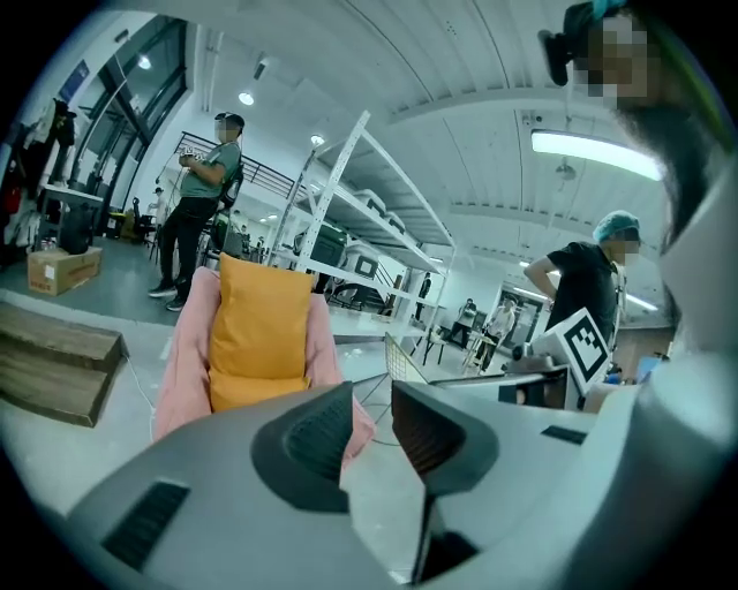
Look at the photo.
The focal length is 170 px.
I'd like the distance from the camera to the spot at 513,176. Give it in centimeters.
about 154.5 cm
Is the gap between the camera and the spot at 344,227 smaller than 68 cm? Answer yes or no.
no
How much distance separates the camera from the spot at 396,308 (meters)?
about 2.666 m
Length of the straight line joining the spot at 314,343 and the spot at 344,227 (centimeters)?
about 120.4 cm
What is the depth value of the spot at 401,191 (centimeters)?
about 135.2 cm
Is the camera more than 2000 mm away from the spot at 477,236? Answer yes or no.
yes
